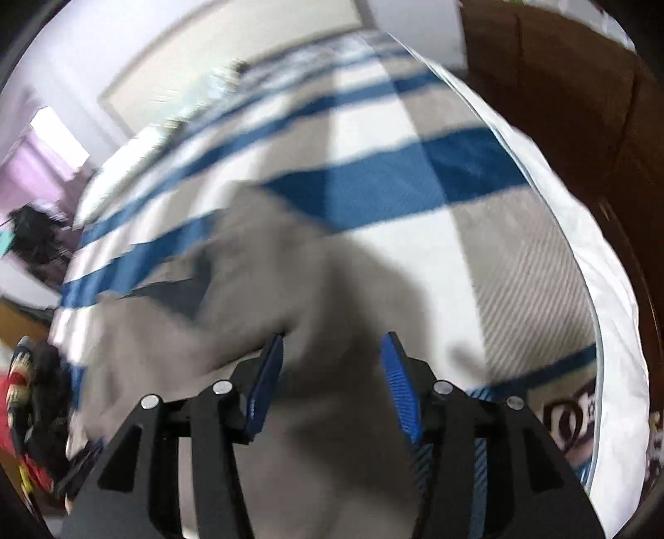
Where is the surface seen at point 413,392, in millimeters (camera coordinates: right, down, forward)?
(28, 39, 78)

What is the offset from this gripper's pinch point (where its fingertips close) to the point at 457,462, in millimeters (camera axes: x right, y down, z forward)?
(30, 10, -83)

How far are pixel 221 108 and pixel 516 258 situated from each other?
3.628 ft

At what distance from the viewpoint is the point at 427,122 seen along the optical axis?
1.003 ft

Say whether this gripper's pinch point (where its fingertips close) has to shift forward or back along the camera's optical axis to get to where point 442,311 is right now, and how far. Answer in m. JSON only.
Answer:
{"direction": "forward", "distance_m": 0.059}

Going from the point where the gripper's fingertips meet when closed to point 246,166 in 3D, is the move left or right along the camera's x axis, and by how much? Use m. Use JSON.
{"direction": "left", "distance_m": 0.163}

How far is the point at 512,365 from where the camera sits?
0.146m

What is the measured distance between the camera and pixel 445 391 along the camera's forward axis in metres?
0.074

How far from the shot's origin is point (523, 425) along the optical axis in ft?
0.170

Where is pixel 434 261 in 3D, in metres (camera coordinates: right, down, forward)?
(0.089, -0.014, 0.211)

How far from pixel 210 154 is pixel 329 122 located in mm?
350

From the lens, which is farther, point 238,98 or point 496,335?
point 238,98

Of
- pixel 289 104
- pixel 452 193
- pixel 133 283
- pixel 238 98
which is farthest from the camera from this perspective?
pixel 238 98

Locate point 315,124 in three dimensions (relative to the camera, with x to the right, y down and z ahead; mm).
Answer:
(-31, -290, 418)

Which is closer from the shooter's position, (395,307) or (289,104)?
(395,307)

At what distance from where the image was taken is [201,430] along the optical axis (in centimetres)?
5.6

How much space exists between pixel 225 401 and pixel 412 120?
16.07 inches

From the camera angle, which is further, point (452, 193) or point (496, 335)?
point (452, 193)

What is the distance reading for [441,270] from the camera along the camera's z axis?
0.672 ft

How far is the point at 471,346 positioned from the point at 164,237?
0.537 m

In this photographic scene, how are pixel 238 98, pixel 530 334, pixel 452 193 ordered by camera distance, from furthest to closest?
pixel 238 98 → pixel 452 193 → pixel 530 334

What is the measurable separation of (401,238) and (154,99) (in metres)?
1.840

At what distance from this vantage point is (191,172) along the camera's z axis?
1.801ft

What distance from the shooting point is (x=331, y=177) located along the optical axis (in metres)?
0.320

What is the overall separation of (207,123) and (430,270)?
0.977 meters

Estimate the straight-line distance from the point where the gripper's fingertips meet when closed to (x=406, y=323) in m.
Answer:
0.088

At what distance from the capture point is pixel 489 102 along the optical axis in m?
0.321
